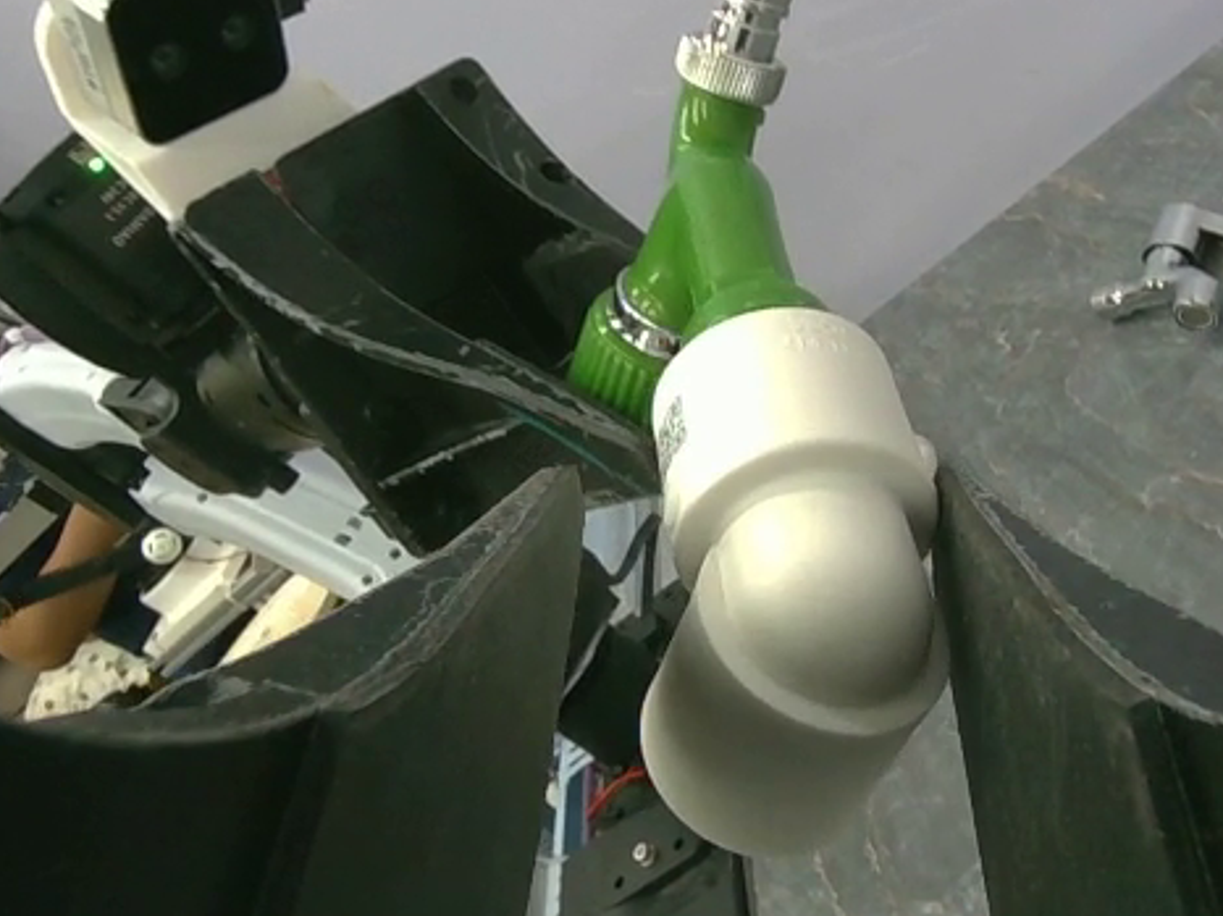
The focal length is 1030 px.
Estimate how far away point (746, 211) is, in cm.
19.9
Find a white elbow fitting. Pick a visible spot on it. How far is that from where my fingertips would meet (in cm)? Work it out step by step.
Where the fingertips would meet: at (756, 492), depth ≈ 14.9 cm
White elbow fitting: at (807, 662), depth ≈ 12.3 cm
Forward = object depth − fingertip depth = 12.3 − 14.9 = -2.6 cm
Right of the fingertips ≈ 0.6 cm
Down from the fingertips ≈ 1.7 cm
Distance = √(forward² + right² + down²) = √((-2.6)² + 0.6² + 1.7²) = 3.2 cm
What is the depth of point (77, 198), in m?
0.29
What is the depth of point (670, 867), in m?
0.49
